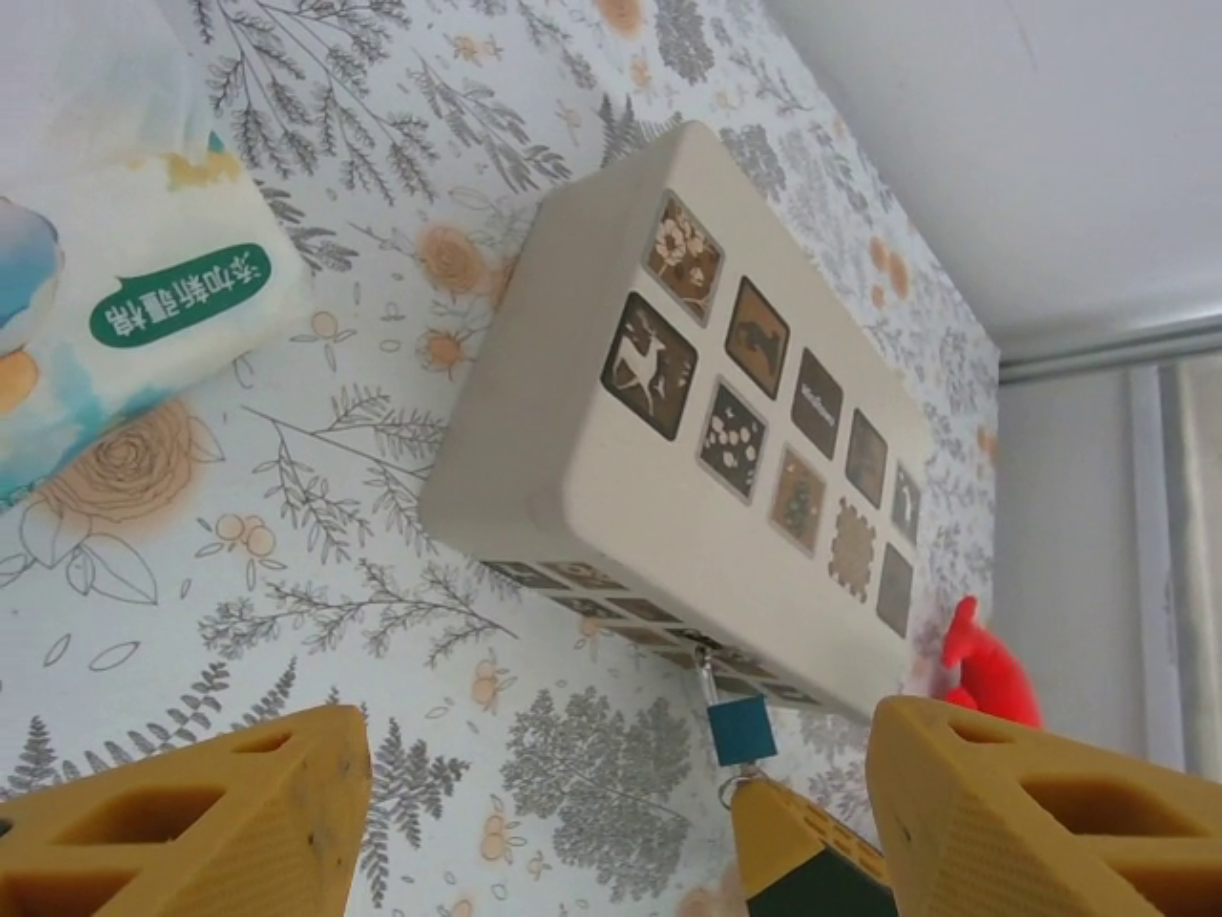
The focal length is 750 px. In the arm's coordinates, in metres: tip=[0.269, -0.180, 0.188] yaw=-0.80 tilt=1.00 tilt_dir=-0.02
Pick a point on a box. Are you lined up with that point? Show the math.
Box: pixel (684, 449)
Going straight down, the gripper lands at: (159, 667)
Offset right in the image ~ 0.132 m
Offset up in the image ~ 0.067 m
Image right, in the arm's axes = (cos(yaw), sin(yaw)) = (cos(-0.80), sin(-0.80)) = (0.697, -0.717)
Image up, in the arm's axes = (-sin(yaw), cos(yaw)) = (0.717, 0.697)
Move = offset right * image right + offset up * image up = 0.132 * (0.697, -0.717) + 0.067 * (0.717, 0.697) = (0.140, -0.048) m
New position = tip + move = (0.269, -0.180) + (0.140, -0.048) = (0.409, -0.228) m
Distance to move = sqrt(0.140**2 + (-0.048)**2) = 0.148 m
Lined up (within 0.02 m)? 0.148 >= 0.02, so no
